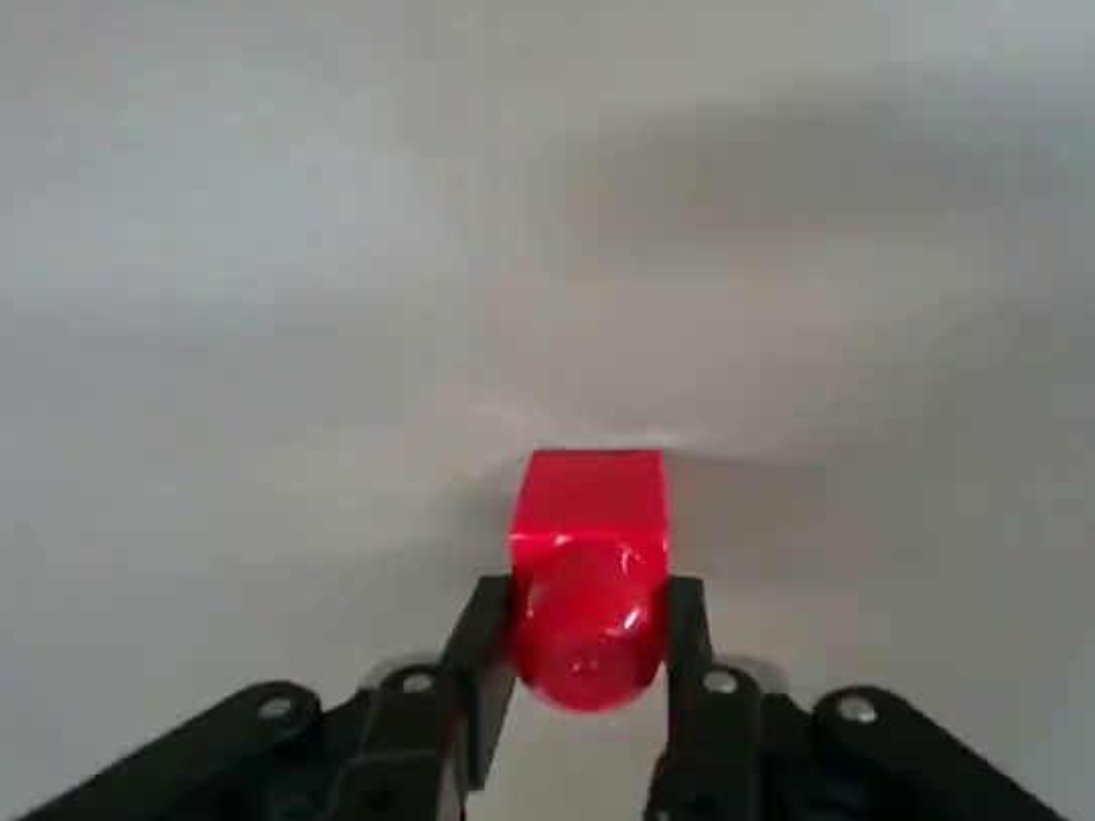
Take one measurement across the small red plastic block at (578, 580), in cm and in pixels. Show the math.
Physical size ≈ 2.8 cm
Endpoints: (516, 580), (666, 580)
Size in pixels = 666 − 516 = 150 px
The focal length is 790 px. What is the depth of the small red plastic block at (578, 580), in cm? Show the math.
Distance = focal length × physical size ÷ size in pixels = 790 × 2.8 ÷ 150 = 14.7 cm
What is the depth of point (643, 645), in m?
0.136
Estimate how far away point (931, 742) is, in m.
0.095
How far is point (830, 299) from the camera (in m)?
0.172
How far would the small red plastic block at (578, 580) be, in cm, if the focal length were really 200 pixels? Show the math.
Distance = focal length × physical size ÷ size in pixels = 200 × 2.8 ÷ 150 = 3.7 cm
